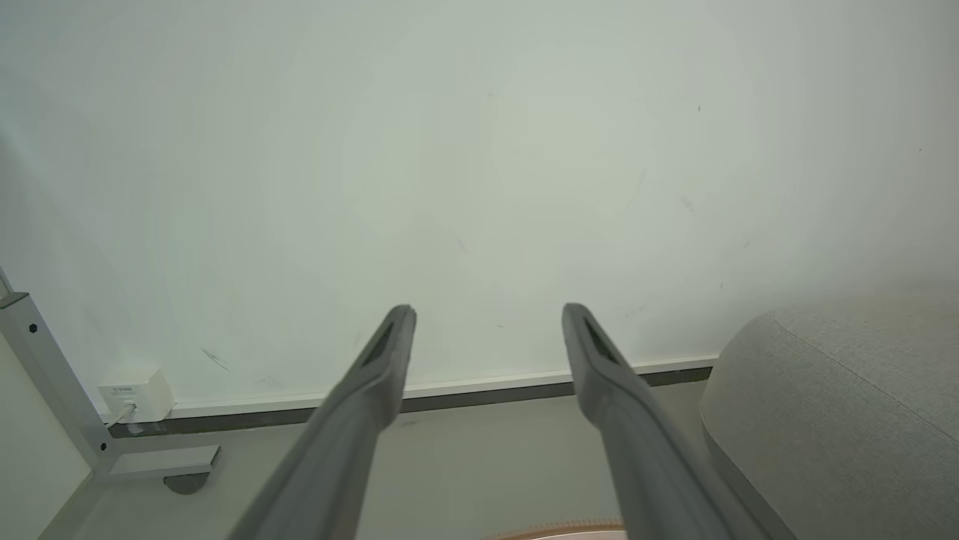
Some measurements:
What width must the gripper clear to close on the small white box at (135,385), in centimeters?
About 10.5 cm, judging by the image.

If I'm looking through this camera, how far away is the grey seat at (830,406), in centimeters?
41.8 cm from the camera.

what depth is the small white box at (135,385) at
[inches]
Looks like 24.5 in.

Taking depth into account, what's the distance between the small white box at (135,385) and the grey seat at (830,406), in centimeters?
Straight line: 105.5 cm.

